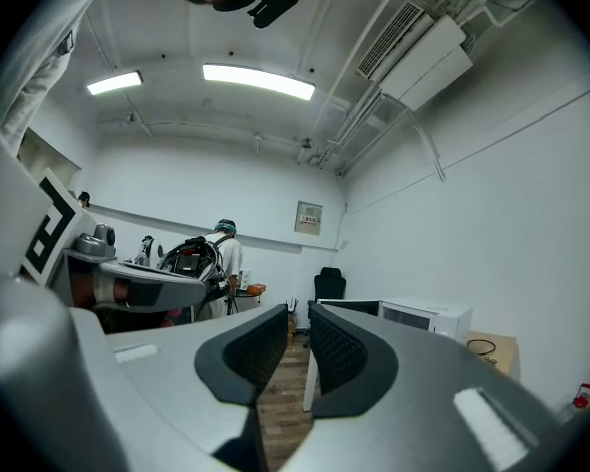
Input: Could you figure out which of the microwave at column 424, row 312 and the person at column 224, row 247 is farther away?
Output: The person.
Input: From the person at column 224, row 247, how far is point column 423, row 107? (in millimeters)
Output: ~2641 mm.
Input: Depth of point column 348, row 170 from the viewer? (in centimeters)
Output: ~273.2 cm.
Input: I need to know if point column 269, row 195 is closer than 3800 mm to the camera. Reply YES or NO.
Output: YES.
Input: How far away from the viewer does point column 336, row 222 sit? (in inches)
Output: ~105.6 in.
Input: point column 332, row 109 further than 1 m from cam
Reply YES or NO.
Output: YES.
